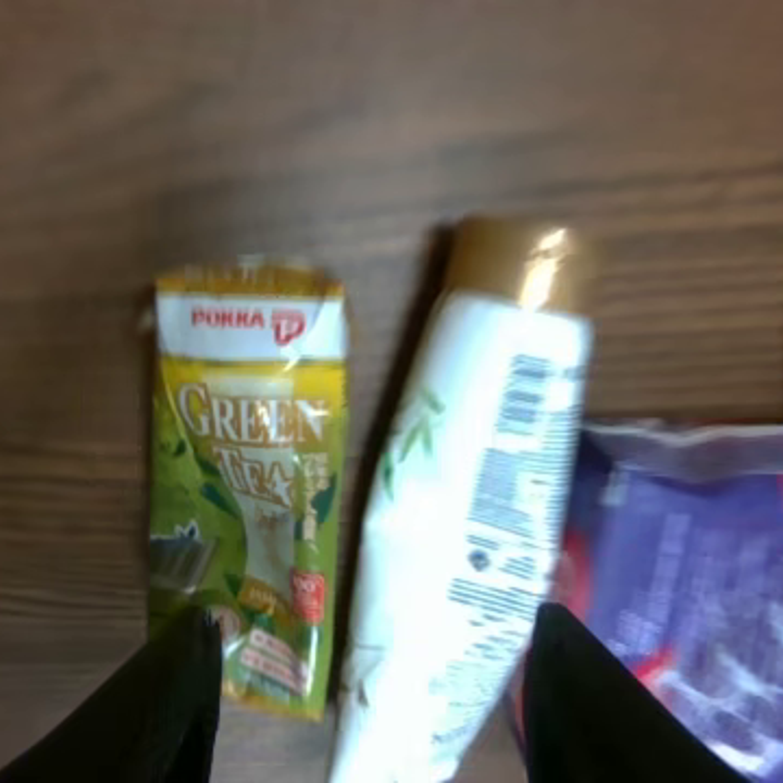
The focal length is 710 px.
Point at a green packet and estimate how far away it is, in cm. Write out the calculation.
Location: (251, 490)
Endpoints: (239, 700), (254, 263)
Span in the image = √((254 − 239)² + (700 − 263)²) = 437 px
Actual span ≈ 12.9 cm
Depth = focal length × actual span / span in the image = 710 × 12.9 / 437 = 21.0 cm
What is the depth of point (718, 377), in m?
0.28
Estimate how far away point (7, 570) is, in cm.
24.1
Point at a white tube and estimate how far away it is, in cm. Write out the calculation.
Location: (468, 523)
Endpoints: (367, 490), (562, 521)
Span in the image = √((562 − 367)² + (521 − 490)²) = 197 px
Actual span ≈ 6.4 cm
Depth = focal length × actual span / span in the image = 710 × 6.4 / 197 = 23.1 cm
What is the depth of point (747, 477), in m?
0.22
